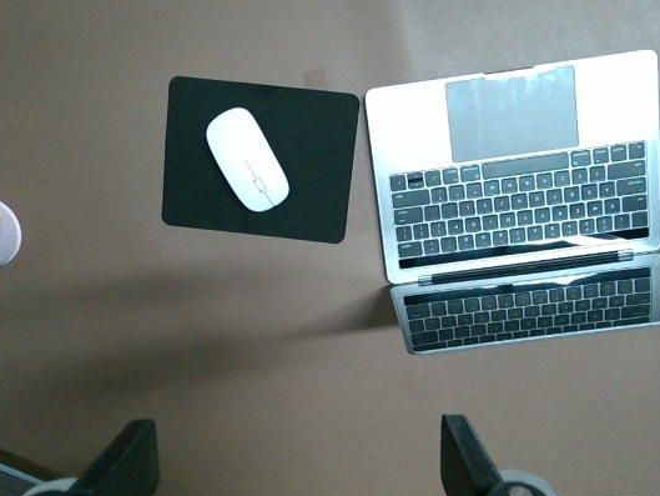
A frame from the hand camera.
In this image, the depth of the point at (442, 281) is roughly 53 centimetres.
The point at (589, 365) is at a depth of 55 centimetres.
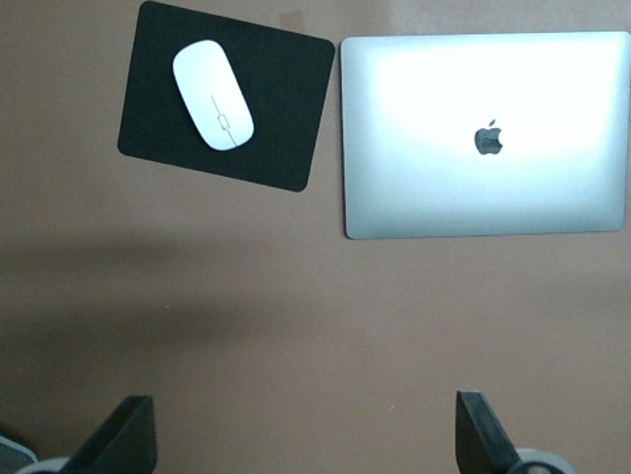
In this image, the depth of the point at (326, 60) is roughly 52 centimetres.
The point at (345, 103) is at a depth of 52 centimetres.
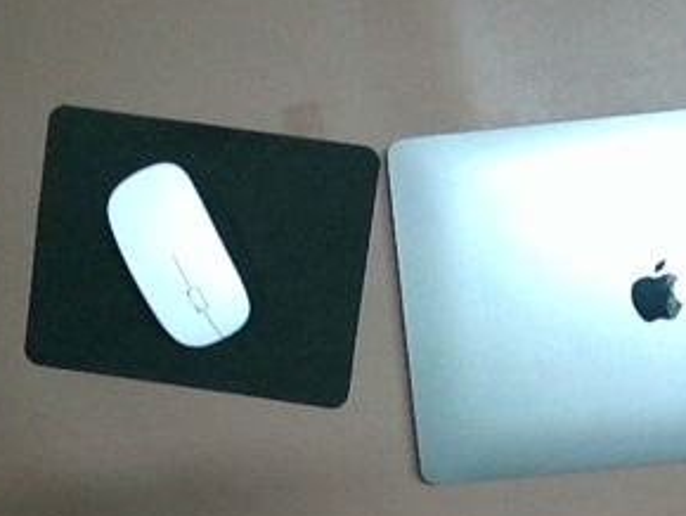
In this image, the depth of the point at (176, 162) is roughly 58 centimetres.
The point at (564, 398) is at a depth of 54 centimetres.
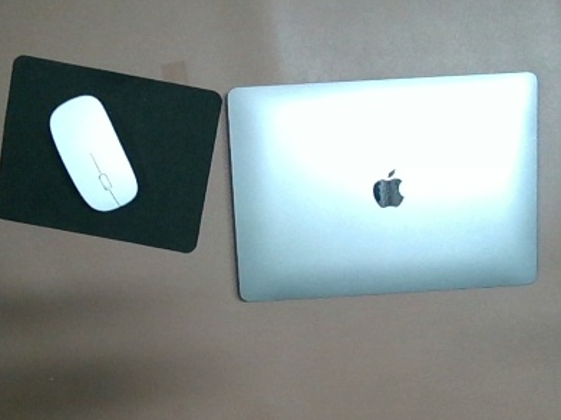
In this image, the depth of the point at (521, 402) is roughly 58 centimetres.
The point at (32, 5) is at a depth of 53 centimetres.
